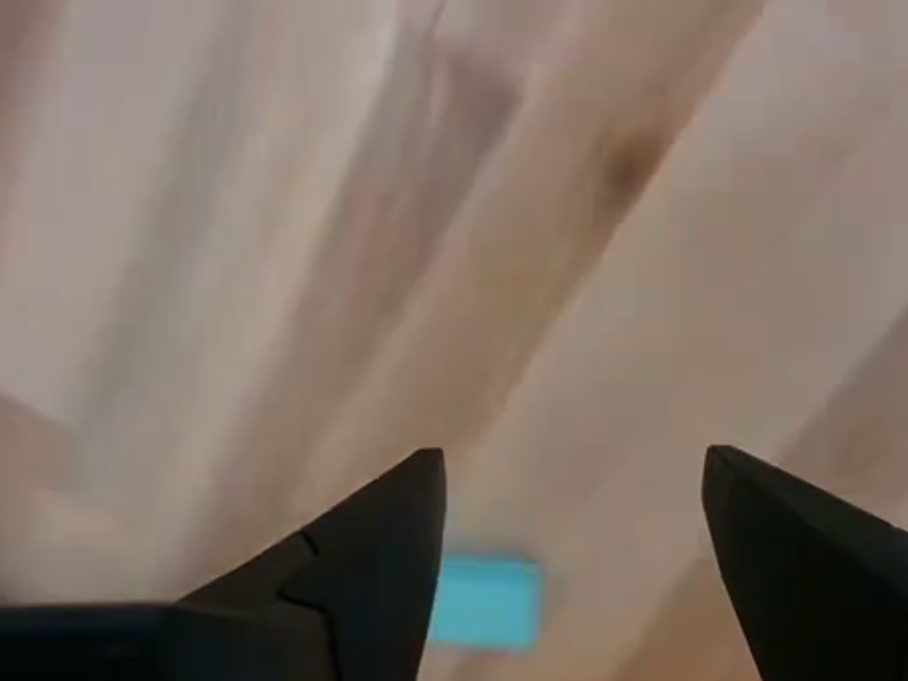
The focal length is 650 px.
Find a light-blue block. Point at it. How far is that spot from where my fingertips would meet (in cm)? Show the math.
Where the fingertips would meet: at (573, 480), depth ≈ 11.0 cm
Light-blue block: at (487, 610), depth ≈ 23.7 cm
Forward = object depth − fingertip depth = 23.7 − 11.0 = 12.7 cm
Right of the fingertips ≈ -1.9 cm
Down from the fingertips ≈ 7.0 cm
Distance = √(forward² + right² + down²) = √(12.7² + (-1.9)² + 7.0²) = 14.6 cm
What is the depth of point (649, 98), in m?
0.183
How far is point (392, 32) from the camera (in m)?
0.185
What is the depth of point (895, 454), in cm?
21.2
